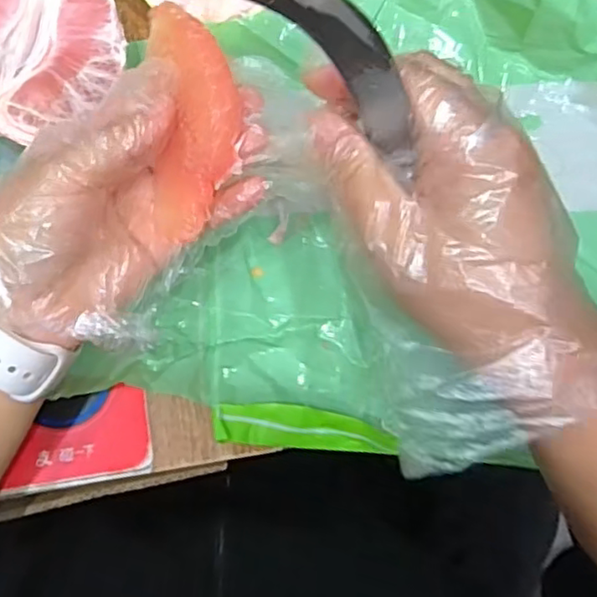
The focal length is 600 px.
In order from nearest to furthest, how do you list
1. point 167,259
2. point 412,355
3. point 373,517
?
point 412,355 → point 167,259 → point 373,517

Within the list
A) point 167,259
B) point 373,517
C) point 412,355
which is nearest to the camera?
point 412,355

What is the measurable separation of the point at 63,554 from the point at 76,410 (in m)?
0.06

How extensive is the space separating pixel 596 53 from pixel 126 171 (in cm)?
26.5

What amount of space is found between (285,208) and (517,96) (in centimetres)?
15.5

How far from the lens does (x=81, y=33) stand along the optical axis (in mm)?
279

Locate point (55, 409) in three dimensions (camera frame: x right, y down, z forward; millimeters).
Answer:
(-123, 53, 306)

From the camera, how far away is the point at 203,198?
23.2 centimetres

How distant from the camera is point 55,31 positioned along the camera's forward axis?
279 mm

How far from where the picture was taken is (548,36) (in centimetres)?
32.6

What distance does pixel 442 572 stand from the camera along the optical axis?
1.833ft

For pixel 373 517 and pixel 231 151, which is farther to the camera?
pixel 373 517

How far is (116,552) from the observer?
11.58 inches

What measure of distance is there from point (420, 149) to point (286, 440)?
160 mm

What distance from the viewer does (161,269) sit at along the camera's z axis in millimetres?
246

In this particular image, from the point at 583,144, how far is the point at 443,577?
356 mm

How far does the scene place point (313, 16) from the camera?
6.85 inches

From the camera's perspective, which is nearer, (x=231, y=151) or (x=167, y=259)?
(x=231, y=151)

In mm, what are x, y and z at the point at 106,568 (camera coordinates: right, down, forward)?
(-86, 111, 283)

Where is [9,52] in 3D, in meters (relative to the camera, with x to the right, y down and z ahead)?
(-0.148, -0.124, 0.270)

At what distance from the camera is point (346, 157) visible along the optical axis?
0.21 meters

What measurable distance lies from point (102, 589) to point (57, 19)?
265mm

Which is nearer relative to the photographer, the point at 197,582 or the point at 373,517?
the point at 197,582
